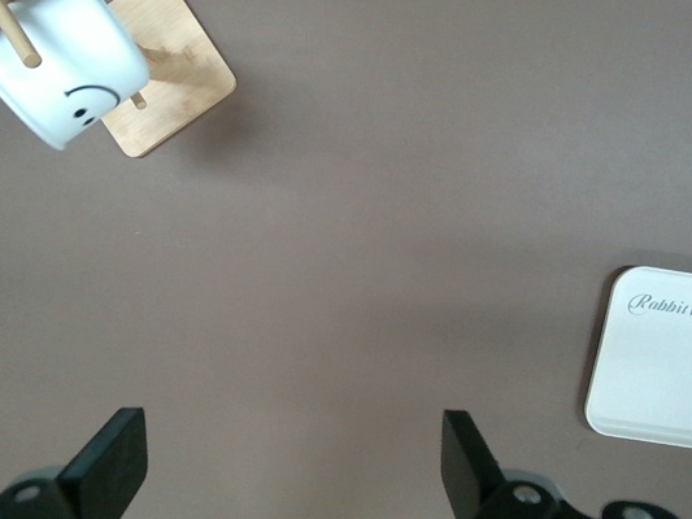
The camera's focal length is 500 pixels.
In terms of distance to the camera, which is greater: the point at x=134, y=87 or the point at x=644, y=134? The point at x=644, y=134
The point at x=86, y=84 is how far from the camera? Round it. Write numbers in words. Thirty-two centimetres
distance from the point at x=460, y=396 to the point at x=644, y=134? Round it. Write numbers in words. Thirty-nine centimetres
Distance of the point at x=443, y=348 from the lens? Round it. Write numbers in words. Sixty-four centimetres
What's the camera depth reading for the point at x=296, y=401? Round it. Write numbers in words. Sixty-five centimetres
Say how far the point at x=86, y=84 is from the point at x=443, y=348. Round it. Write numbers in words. Forty-nine centimetres
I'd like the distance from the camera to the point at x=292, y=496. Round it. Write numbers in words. Sixty-seven centimetres
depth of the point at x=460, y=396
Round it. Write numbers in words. Sixty-five centimetres
